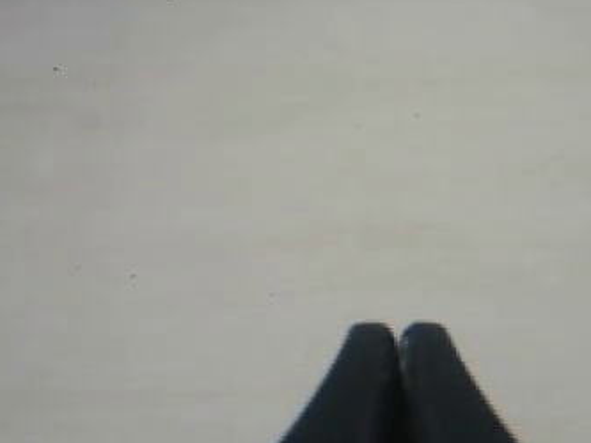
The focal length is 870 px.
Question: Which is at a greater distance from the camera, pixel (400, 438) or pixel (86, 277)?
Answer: Pixel (86, 277)

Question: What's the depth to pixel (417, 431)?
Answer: Roughly 90 mm

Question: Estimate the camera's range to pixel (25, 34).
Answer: Roughly 614 mm

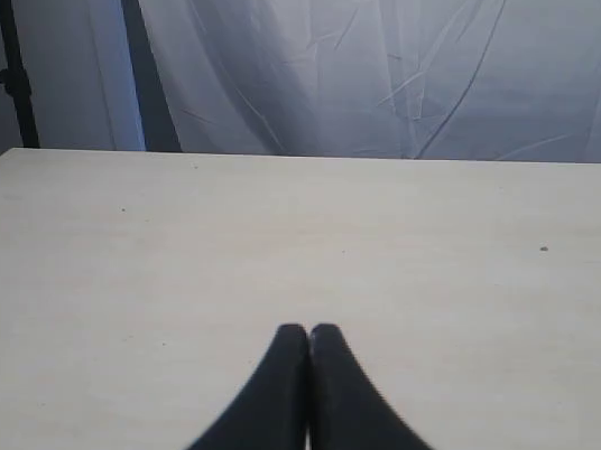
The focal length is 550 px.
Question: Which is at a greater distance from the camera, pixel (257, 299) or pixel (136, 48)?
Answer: Pixel (136, 48)

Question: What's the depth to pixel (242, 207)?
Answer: Roughly 576 mm

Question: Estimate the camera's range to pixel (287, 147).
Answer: Roughly 902 mm

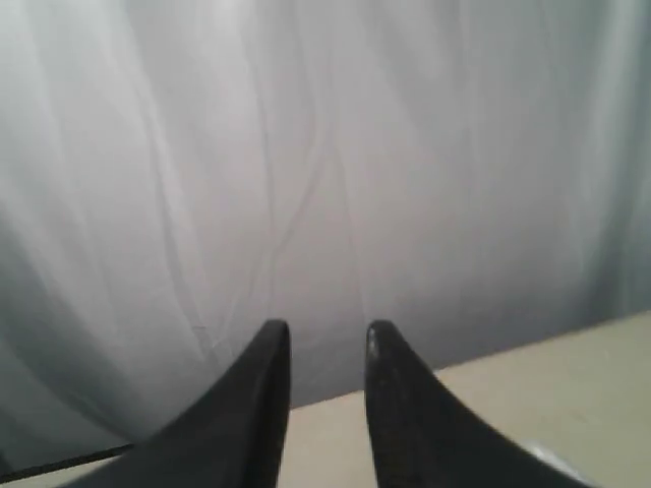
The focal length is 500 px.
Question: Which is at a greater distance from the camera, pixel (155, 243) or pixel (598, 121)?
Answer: Pixel (598, 121)

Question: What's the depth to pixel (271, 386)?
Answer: Roughly 92 mm

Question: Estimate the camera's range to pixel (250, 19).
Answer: Roughly 686 mm

